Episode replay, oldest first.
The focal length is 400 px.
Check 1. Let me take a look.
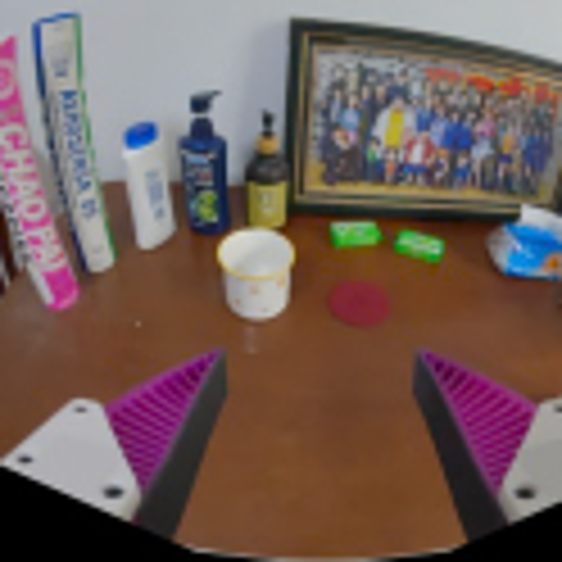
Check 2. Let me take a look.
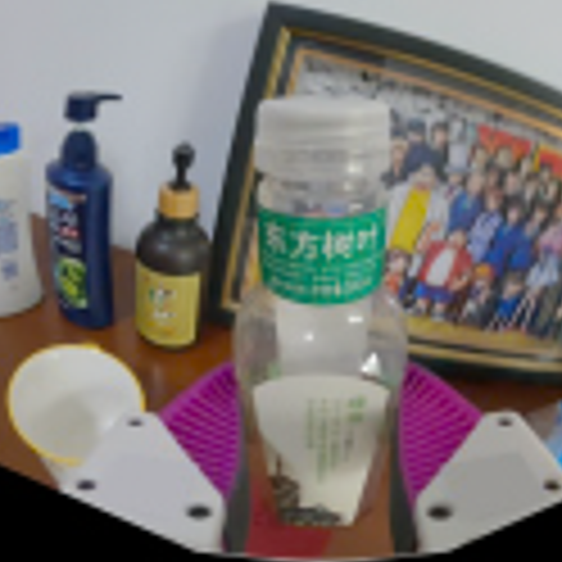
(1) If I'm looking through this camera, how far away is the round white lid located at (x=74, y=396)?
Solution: 260mm
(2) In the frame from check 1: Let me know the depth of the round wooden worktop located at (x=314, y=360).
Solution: 493mm
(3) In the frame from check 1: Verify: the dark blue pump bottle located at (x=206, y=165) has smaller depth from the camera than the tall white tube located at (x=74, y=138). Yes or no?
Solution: no
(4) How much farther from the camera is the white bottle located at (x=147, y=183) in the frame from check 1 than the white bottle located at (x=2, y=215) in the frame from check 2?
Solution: 253mm
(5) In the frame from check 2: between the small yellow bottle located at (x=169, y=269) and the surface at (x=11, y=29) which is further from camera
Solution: the surface at (x=11, y=29)
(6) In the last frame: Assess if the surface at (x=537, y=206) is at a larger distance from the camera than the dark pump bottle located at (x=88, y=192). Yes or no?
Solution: yes
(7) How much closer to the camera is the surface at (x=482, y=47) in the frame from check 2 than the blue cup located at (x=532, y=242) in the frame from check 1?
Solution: 222mm
